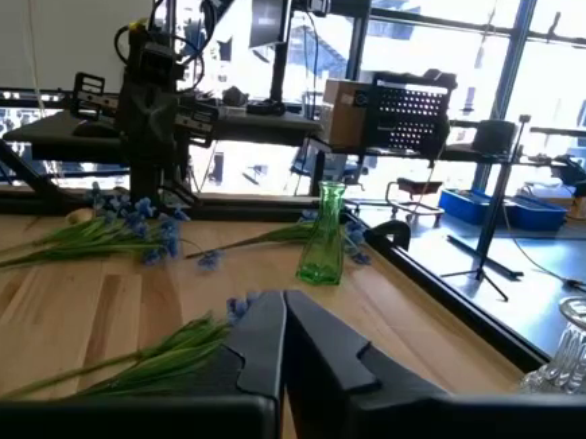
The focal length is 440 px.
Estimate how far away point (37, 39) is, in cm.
270.1
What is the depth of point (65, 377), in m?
0.351
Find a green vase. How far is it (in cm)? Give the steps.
Position in the image: (319, 268)
Opposite edges: (315, 285), (343, 185)
Apparent size = √((343 − 315)² + (285 − 185)²) = 104 px
Real size ≈ 13.2 cm
Depth = focal length × real size ÷ apparent size = 440 × 13.2 ÷ 104 = 55.8 cm
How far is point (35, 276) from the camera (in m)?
0.510
